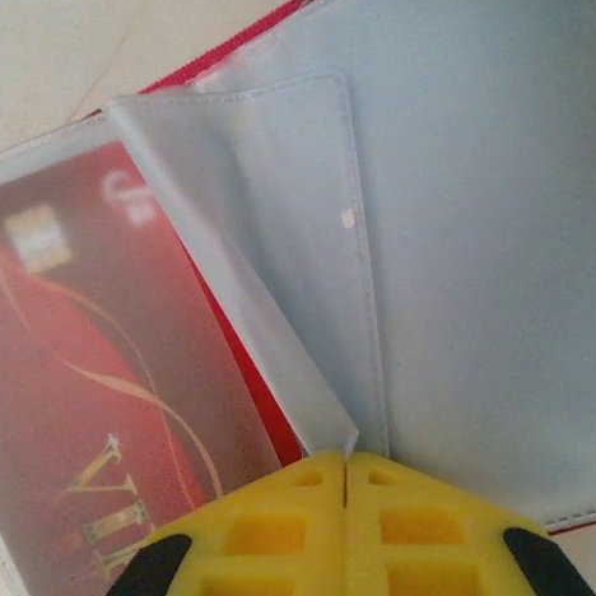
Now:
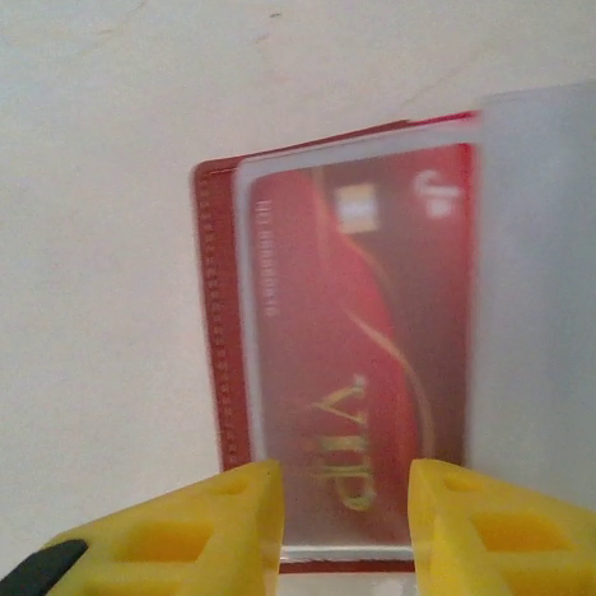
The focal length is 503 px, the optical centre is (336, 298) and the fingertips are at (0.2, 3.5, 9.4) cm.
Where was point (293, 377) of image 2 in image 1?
[22, 467]
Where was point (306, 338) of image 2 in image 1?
[24, 414]
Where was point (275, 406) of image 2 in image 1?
[14, 513]
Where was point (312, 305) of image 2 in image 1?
[18, 372]
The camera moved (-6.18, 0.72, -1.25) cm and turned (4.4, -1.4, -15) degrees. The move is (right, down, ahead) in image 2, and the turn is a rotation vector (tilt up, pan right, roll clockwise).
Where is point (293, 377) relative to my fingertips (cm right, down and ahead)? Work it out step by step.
In image 1: (22, 467)
Lens distortion: small
Corrected for the turn = (22, 467) rotated by (-4.4, 1.4, 15) degrees = (-6, 420)
Shift in x = -6 − 293 = -299 px
Pixels from centre = -6 − 336 = -342 px
Depth = (focal length × move right − pixels from centre × move ahead) / shift = (503 × (-6.18) − (-342) × (-1.25)) / (-299) = (-3108.54 − 427.5) / (-299) = -3536.04 / (-299) = 11.8 cm
Right of the camera = (x − centre x) × depth / focal length = (293 − 336) × 11.8 / 503 = -1.0 cm
Down from the camera = (y − centre y) × depth / focal length = (377 − 298) × 11.8 / 503 = 1.9 cm
From the fingertips = (right, down, depth) − fingertips = (-1.0, 1.9, 11.8) − (0.2, 3.5, 9.4) = (-1.2, -1.6, 2.4) cm
Is that point where the fingertips would close? no
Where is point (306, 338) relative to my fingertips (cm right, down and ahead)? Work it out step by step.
In image 1: (24, 414)
Lens distortion: small
Corrected for the turn = (24, 414) rotated by (-4.4, 1.4, 15) degrees = (12, 369)
Shift in x = 12 − 306 = -294 px
Pixels from centre = 12 − 336 = -324 px
Depth = (focal length × move right − pixels from centre × move ahead) / shift = (503 × (-6.18) − (-324) × (-1.25)) / (-294) = (-3108.54 − 405) / (-294) = -3513.54 / (-294) = 12.0 cm
Right of the camera = (x − centre x) × depth / focal length = (306 − 336) × 12.0 / 503 = -0.7 cm
Down from the camera = (y − centre y) × depth / focal length = (338 − 298) × 12.0 / 503 = 1.0 cm
From the fingertips = (right, down, depth) − fingertips = (-0.7, 1.0, 12.0) − (0.2, 3.5, 9.4) = (-0.9, -2.5, 2.6) cm
Is that point where the fingertips would close? no
